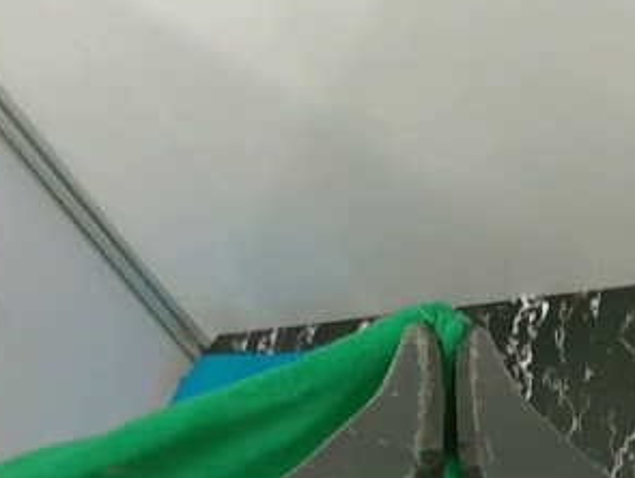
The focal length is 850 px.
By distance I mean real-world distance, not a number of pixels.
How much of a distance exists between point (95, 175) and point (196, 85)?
24.1 cm

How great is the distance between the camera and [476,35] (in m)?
0.795

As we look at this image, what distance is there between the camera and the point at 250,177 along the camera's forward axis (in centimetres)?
104.0

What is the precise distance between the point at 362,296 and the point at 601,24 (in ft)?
1.682

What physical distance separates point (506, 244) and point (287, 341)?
37.4 cm

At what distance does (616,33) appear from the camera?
0.740 metres

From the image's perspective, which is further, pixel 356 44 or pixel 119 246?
pixel 119 246

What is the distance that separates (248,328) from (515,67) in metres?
0.623

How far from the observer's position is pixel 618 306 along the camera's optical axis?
930mm

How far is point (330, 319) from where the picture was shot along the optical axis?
118.9 cm

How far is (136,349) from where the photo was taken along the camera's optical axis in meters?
1.228

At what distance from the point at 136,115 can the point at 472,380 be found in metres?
0.963

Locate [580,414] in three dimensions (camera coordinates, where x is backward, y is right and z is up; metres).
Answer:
(-0.848, 0.272, -0.183)

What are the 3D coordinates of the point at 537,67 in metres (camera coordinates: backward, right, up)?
(-0.796, 0.212, 0.166)

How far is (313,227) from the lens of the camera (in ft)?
3.495

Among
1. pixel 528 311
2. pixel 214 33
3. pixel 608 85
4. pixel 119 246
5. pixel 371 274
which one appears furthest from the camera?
pixel 119 246

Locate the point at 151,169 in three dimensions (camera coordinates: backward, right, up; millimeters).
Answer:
(-1091, -200, 87)

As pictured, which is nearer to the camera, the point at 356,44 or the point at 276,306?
the point at 356,44

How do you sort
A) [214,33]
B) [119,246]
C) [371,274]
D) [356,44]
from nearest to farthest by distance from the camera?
1. [356,44]
2. [214,33]
3. [371,274]
4. [119,246]

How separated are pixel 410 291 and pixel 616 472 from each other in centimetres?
102.0

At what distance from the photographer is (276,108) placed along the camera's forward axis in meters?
0.950

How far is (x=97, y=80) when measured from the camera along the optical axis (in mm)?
1017

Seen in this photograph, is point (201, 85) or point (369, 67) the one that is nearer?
point (369, 67)
